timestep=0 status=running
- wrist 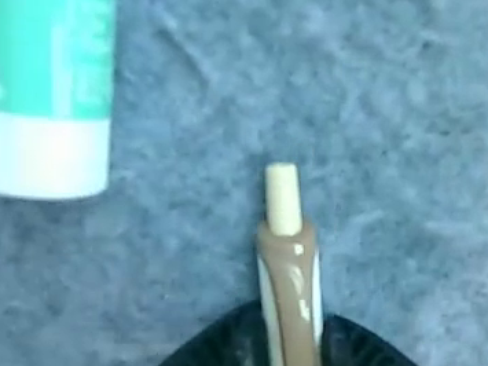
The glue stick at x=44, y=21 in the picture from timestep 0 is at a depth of 3.7 inches.
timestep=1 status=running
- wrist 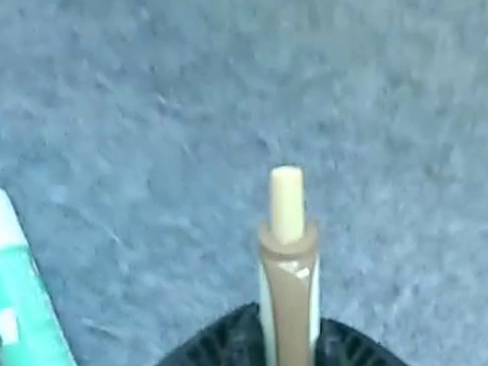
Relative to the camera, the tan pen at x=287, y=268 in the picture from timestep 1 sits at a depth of 4.4 inches.
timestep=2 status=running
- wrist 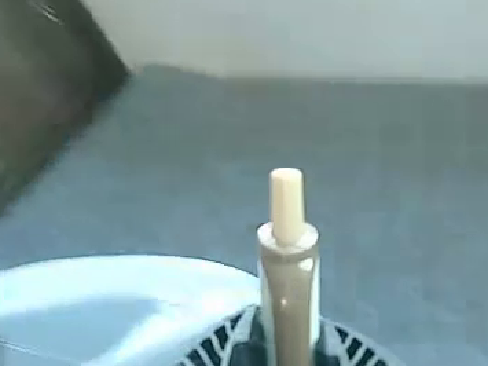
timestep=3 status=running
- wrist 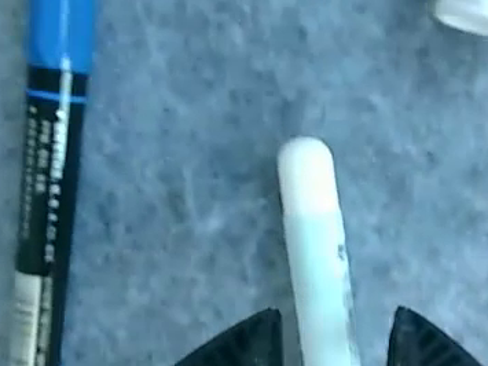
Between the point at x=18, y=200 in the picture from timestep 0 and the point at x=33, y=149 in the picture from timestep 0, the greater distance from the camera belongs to the point at x=18, y=200 in the picture from timestep 0.
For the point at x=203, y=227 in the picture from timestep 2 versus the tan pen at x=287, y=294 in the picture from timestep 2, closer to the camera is the tan pen at x=287, y=294 in the picture from timestep 2.
